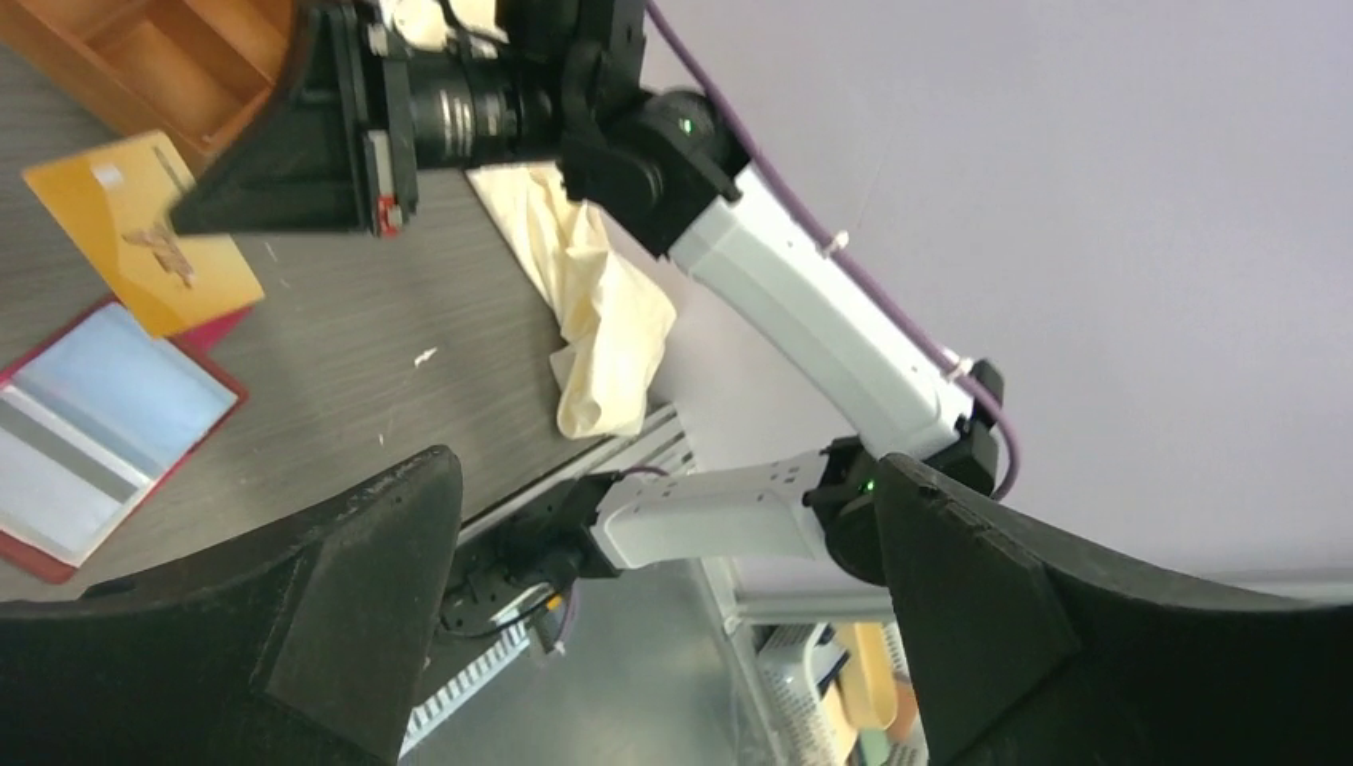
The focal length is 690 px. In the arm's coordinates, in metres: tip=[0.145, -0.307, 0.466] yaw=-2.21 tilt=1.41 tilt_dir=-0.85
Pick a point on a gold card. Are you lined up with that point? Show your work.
Gold card: pixel (181, 280)
Spot straight below the gripper: (46, 611)
Offset right in the image ≈ -0.035 m (as if seen from straight overhead; perspective puts the point's pixel right of the landing spot)
Offset up in the image ≈ 0.133 m
Image right, in the arm's axes = (cos(yaw), sin(yaw)) = (cos(-2.21), sin(-2.21)) = (-0.597, -0.803)
Image up, in the arm's axes = (-sin(yaw), cos(yaw)) = (0.803, -0.597)
Move = offset right × image right + offset up × image up = -0.035 × (-0.597, -0.803) + 0.133 × (0.803, -0.597) = (0.128, -0.051) m
Target = tip + move = (0.145, -0.307) + (0.128, -0.051) = (0.273, -0.358) m
Distance to move = √(0.128² + (-0.051)²) = 0.138 m
Lined up (within 0.02 m)? 0.138 ≥ 0.02, so no
